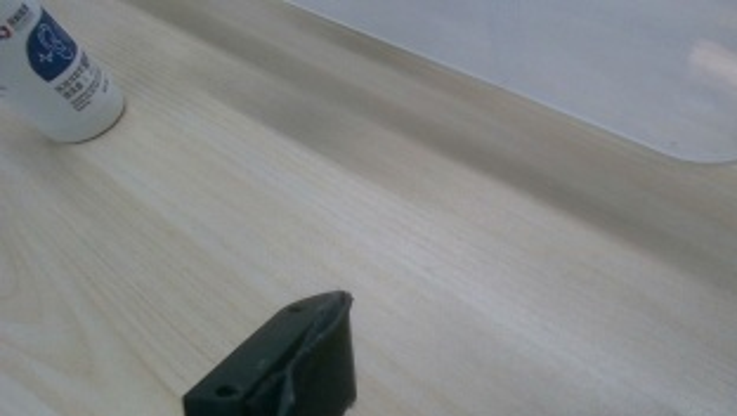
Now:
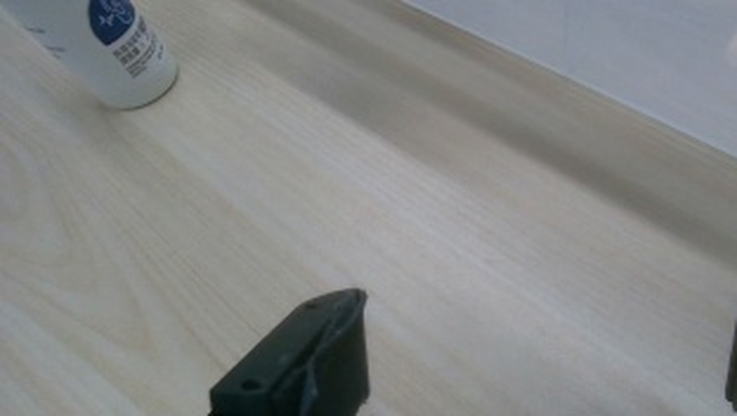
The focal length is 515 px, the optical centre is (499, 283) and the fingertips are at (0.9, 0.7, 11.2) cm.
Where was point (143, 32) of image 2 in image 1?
[86, 67]
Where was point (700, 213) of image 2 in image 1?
[632, 210]
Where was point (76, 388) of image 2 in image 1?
out of view
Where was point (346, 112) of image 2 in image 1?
[289, 134]
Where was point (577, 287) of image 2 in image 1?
[513, 288]
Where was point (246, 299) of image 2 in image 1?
[191, 319]
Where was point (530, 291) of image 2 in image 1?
[467, 295]
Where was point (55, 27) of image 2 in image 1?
out of view
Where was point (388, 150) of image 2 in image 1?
[331, 167]
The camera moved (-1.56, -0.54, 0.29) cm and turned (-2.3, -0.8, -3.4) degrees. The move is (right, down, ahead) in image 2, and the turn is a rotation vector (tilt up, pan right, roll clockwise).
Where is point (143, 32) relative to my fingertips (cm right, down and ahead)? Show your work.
In image 1: (86, 67)
Lens distortion: small
Corrected for the turn = (86, 67) rotated by (2.3, 0.8, 3.4) degrees = (104, 20)
Parallax in x = 104 − 143 = -39 px
Pixels from centre = 104 − 499 = -395 px
Depth = (focal length × move right − pixels from centre × move ahead) / parallax = (515 × (-1.56) − (-395) × 0.29) / (-39) = (-803.4 − (-114.55)) / (-39) = -688.85 / (-39) = 17.7 cm
Right of the camera ≈ -12.4 cm
Down from the camera ≈ -8.7 cm
Offset = (right, down, depth) − fingertips = (-12.4, -8.7, 17.7) − (0.9, 0.7, 11.2) = (-13.3, -9.4, 6.5) cm
Between the fingers? no
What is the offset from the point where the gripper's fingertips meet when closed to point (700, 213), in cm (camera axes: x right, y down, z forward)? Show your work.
In image 1: (632, 210)
Lens distortion: small
Corrected for the turn = (632, 210) rotated by (2.3, 0.8, 3.4) degrees = (645, 197)
Parallax in x = 645 − 700 = -55 px
Pixels from centre = 645 − 499 = 146 px
Depth = (focal length × move right − pixels from centre × move ahead) / parallax = (515 × (-1.56) − 146 × 0.29) / (-55) = (-803.4 − 42.34) / (-55) = -845.74 / (-55) = 15.4 cm
Right of the camera = (x − centre x) × depth / focal length = (700 − 499) × 15.4 / 515 = 6.0 cm
Down from the camera = (y − centre y) × depth / focal length = (213 − 283) × 15.4 / 515 = -2.1 cm
Offset = (right, down, depth) − fingertips = (6.0, -2.1, 15.4) − (0.9, 0.7, 11.2) = (5.1, -2.8, 4.2) cm
Between the fingers? no
